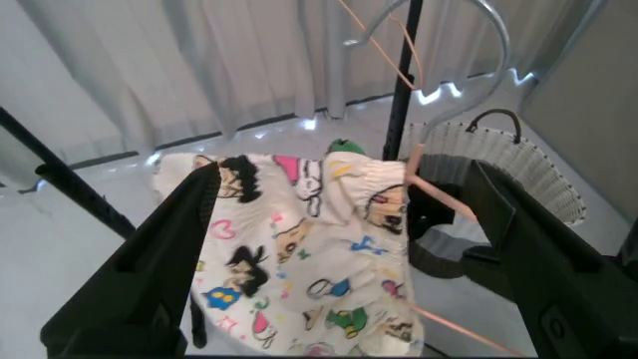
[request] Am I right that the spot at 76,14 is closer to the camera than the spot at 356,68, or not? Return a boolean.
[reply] True
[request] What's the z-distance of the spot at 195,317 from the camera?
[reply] 108 cm.
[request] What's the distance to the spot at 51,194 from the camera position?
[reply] 144 cm.
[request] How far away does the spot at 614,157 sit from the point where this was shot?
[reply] 123 cm.
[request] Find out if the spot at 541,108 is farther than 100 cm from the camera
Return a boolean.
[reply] True
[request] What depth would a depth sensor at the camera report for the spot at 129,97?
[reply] 134 cm.
